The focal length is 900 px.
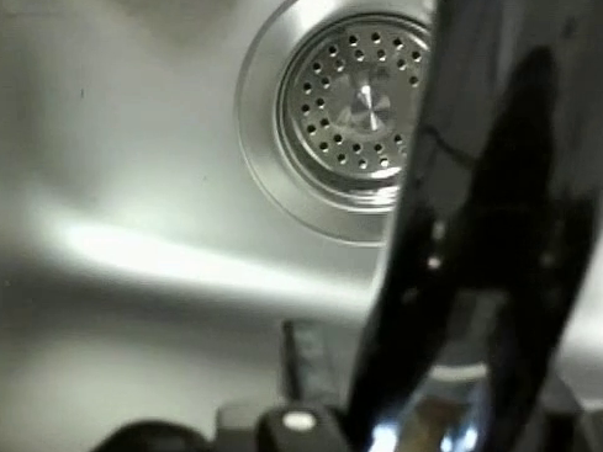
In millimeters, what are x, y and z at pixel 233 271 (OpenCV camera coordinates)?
(-33, 22, 428)

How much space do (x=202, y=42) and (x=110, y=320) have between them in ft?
0.423

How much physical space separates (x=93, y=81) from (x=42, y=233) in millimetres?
71

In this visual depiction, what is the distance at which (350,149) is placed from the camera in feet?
1.387

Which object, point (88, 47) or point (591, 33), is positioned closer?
point (591, 33)

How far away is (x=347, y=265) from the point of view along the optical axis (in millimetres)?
437

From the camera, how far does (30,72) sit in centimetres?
39.6

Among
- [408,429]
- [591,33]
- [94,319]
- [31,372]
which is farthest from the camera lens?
[94,319]

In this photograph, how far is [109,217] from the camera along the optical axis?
417 mm

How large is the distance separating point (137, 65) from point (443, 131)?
0.299 meters

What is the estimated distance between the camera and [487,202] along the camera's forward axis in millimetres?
124

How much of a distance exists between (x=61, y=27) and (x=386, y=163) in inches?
6.20

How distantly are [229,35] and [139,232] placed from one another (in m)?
0.098

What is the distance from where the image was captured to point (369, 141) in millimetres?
422

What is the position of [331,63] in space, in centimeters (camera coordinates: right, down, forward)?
(1.2, -7.1, 40.9)

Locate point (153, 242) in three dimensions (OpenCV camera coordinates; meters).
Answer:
(-0.070, 0.008, 0.422)

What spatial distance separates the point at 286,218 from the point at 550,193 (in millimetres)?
309

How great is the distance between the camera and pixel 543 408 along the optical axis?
0.459ft

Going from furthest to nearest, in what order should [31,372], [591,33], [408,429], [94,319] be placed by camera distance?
[94,319] → [31,372] → [408,429] → [591,33]

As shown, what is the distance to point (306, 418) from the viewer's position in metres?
0.126

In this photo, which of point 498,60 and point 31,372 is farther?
point 31,372

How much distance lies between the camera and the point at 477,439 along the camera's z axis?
140 millimetres

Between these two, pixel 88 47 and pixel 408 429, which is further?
pixel 88 47
